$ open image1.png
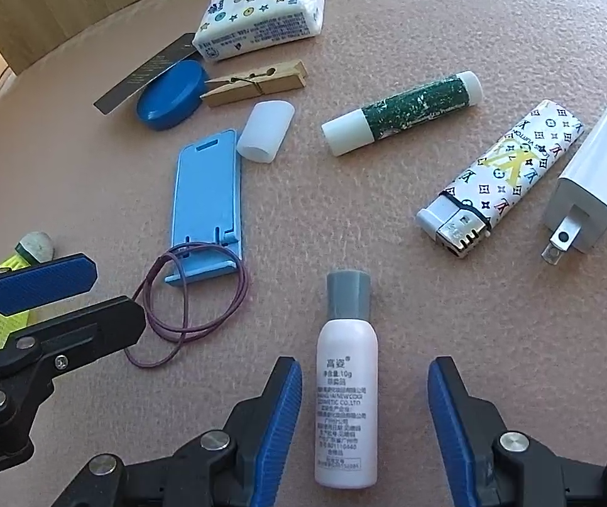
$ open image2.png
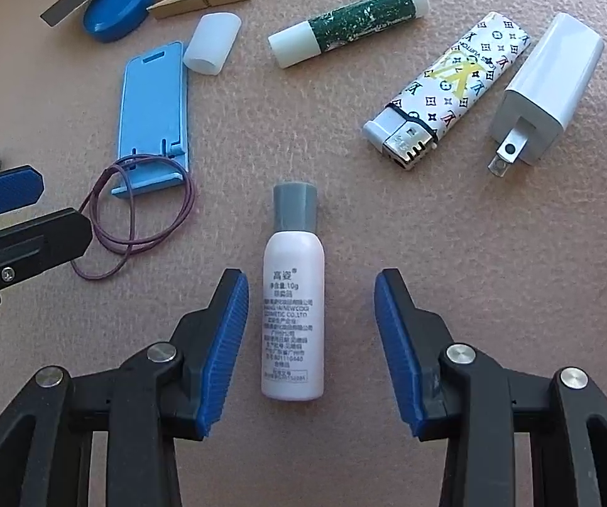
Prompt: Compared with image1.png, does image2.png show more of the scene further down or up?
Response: Down.

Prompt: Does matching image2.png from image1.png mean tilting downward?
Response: Yes.

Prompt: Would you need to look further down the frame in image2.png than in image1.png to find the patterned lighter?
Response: No.

